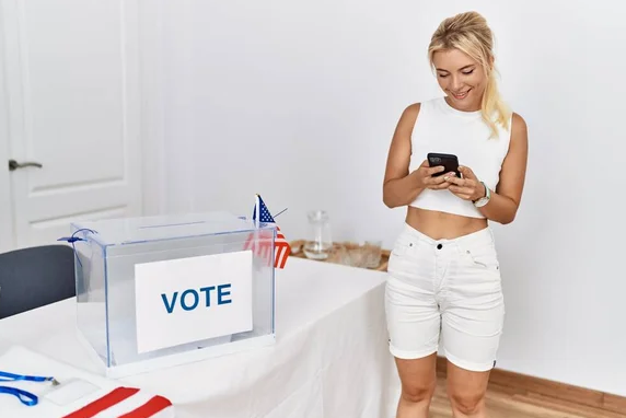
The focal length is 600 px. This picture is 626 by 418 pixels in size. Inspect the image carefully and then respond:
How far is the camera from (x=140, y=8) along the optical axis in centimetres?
324

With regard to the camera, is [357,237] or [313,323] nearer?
[313,323]

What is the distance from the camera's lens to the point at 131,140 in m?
3.27

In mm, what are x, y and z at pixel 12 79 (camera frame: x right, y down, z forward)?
(-1313, -567, 2611)

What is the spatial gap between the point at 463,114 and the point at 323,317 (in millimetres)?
645

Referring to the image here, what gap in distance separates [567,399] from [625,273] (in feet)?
1.93

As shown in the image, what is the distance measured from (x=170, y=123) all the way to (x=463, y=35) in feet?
7.28

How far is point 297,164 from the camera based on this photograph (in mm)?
2993

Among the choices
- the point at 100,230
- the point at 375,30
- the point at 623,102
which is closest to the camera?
the point at 100,230

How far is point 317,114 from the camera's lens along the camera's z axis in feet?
9.48

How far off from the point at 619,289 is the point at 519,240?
0.42 meters

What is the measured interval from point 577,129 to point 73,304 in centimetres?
194

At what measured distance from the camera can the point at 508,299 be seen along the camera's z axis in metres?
2.57

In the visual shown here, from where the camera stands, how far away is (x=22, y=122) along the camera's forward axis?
8.78 feet

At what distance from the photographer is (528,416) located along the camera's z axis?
240cm

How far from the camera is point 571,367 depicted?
2.51m

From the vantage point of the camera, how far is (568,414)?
7.92 ft

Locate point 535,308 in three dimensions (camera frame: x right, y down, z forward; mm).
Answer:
(938, 417, 2529)

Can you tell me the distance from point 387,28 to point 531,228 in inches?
41.9

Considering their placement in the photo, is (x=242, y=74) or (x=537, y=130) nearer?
(x=537, y=130)

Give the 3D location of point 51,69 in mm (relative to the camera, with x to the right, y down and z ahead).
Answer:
(-1210, -647, 2769)

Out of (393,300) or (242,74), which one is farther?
(242,74)

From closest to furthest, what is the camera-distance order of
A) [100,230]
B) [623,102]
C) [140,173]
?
1. [100,230]
2. [623,102]
3. [140,173]
